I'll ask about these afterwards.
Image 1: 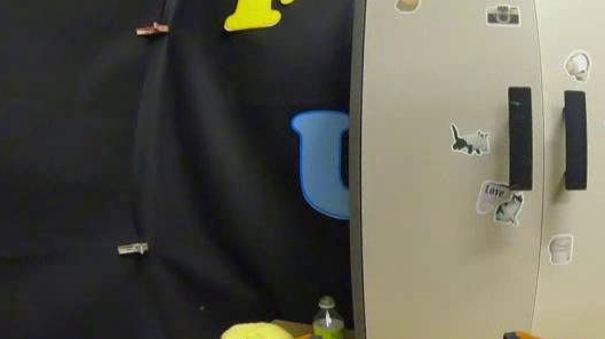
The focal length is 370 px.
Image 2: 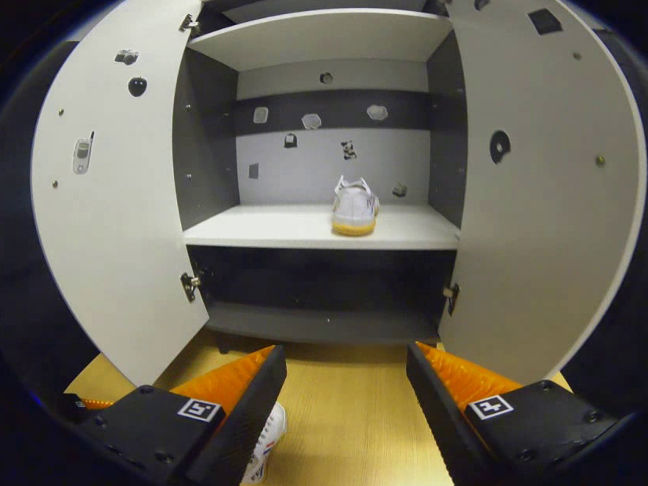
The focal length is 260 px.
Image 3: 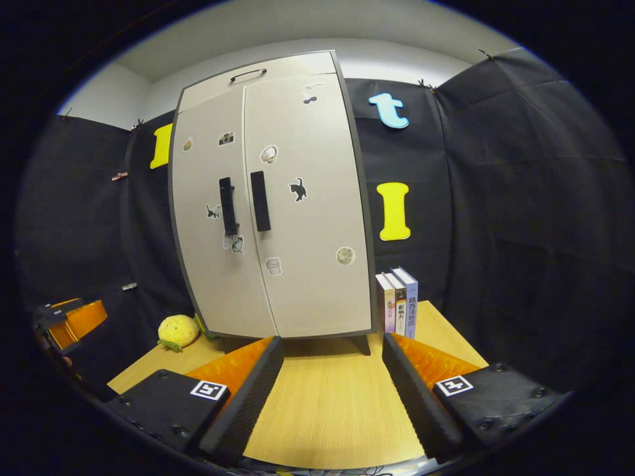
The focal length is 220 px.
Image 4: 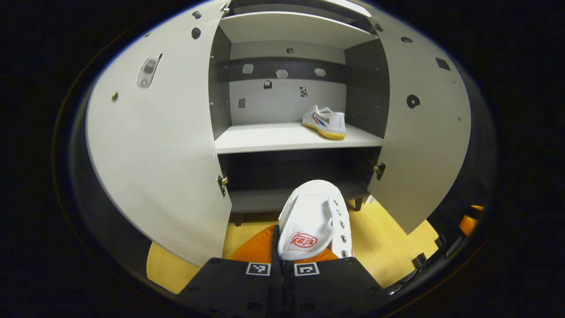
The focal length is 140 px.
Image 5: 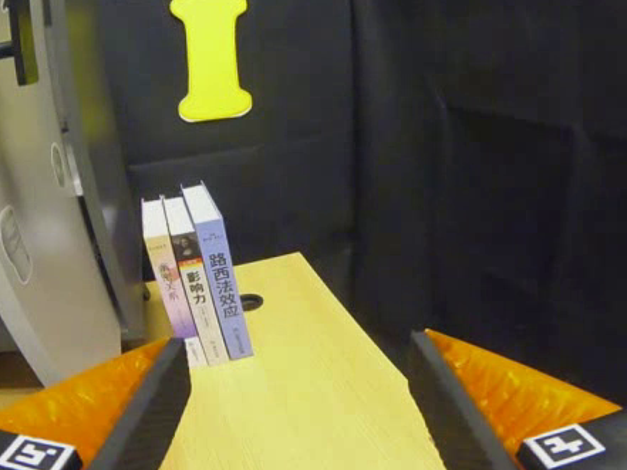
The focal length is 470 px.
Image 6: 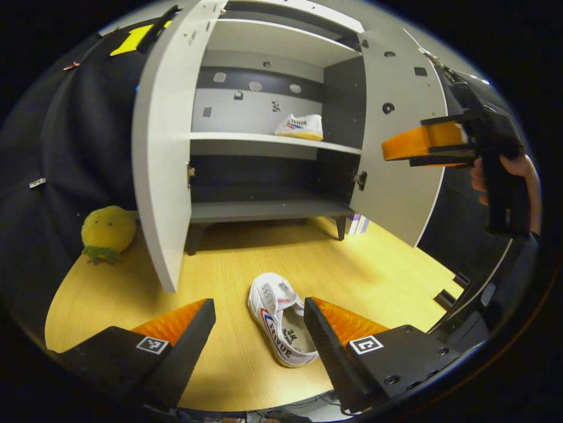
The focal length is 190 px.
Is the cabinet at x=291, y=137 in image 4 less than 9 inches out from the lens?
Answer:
no
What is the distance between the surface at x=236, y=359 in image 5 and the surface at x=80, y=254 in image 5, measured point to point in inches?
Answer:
12.0 inches
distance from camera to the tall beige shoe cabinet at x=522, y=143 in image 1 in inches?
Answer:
14.5 inches
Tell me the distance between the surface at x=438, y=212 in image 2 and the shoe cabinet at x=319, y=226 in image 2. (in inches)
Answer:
10.5 inches
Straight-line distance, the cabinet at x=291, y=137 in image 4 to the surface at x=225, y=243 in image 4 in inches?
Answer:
16.9 inches
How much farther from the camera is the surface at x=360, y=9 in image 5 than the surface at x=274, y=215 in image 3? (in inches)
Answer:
17.4 inches
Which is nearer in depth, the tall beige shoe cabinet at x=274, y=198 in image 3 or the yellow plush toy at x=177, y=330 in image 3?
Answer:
the tall beige shoe cabinet
